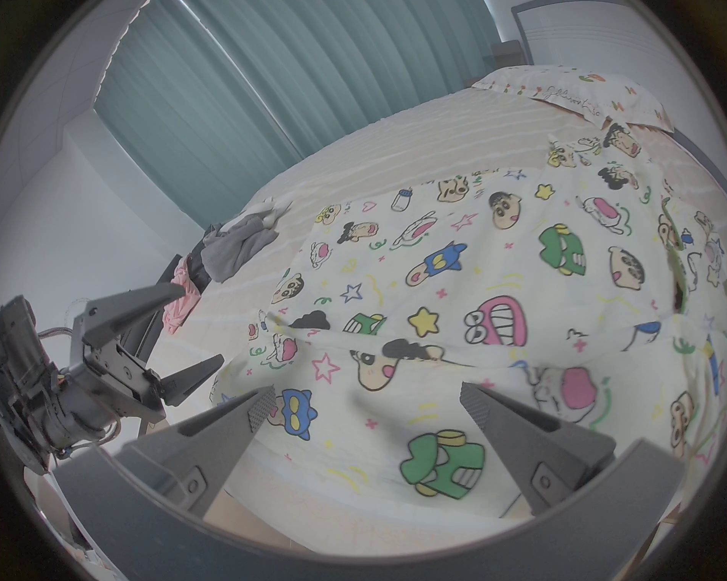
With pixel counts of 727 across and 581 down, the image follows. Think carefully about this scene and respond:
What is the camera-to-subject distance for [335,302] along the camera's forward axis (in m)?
0.205

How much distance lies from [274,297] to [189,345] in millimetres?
344

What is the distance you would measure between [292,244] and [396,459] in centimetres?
34.4

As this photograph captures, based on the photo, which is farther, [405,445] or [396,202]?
[396,202]

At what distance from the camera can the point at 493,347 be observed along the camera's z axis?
0.106 metres

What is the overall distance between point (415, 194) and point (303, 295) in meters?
0.191

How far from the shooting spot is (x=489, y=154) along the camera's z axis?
23.9cm

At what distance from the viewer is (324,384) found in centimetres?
14.8

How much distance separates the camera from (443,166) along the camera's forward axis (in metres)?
0.272

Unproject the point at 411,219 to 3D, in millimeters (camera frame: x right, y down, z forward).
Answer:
(58, -86, 226)

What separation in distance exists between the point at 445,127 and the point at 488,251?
1.523ft

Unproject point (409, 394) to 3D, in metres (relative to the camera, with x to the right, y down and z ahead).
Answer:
(0.029, 0.065, 0.114)

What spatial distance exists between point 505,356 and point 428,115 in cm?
81.6

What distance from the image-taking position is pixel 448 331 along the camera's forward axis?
0.133 meters

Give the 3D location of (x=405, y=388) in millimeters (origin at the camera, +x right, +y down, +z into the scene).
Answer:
(26, 61, 115)

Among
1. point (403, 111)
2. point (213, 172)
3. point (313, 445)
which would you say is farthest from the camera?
point (213, 172)

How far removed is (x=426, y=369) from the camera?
110mm

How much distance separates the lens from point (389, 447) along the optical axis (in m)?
0.103

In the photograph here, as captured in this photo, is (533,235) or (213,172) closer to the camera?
(533,235)

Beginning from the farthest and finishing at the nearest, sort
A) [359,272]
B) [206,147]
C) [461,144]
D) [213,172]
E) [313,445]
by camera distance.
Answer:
[213,172] → [206,147] → [461,144] → [359,272] → [313,445]

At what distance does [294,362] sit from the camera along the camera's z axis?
0.173 m

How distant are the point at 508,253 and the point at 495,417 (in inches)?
5.22

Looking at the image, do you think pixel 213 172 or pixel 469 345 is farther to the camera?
pixel 213 172
